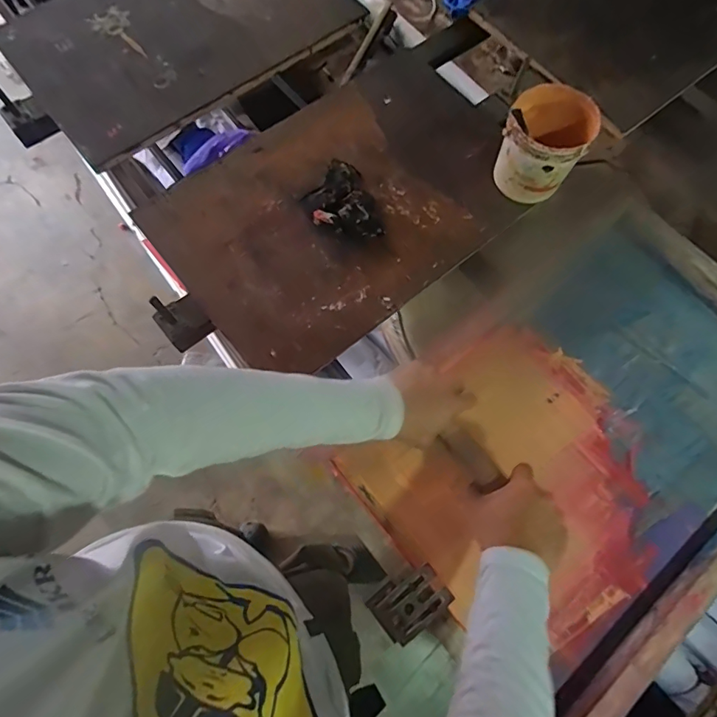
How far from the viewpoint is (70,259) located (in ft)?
5.637

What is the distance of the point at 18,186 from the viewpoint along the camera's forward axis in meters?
1.826

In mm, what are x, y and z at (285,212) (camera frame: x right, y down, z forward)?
(-118, -236, 745)

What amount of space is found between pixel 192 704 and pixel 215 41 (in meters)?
1.027

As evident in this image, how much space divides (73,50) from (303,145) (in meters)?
0.522

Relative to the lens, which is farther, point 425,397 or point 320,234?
point 320,234

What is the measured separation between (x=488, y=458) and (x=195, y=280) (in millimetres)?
493

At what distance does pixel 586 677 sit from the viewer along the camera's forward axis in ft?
1.782

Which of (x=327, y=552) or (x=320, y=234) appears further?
(x=327, y=552)

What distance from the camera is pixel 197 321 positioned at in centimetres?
70.1

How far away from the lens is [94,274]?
167.8 cm

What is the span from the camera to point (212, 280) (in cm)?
70.2

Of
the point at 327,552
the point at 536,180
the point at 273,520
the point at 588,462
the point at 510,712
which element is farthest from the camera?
the point at 273,520

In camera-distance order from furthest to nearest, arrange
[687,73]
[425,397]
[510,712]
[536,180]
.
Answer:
[687,73] → [536,180] → [425,397] → [510,712]

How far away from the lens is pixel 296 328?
68.5 centimetres

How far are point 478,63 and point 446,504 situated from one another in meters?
2.295

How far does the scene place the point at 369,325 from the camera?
695 mm

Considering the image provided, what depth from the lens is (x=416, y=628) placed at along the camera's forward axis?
0.525 metres

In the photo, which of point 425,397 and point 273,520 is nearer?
point 425,397

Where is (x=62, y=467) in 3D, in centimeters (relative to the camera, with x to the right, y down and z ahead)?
(-19.0, 7.0, 29.5)

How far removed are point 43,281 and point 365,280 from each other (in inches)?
60.88

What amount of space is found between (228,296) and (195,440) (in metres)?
0.352

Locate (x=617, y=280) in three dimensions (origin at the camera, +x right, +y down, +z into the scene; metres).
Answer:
(0.401, -0.120, 0.712)
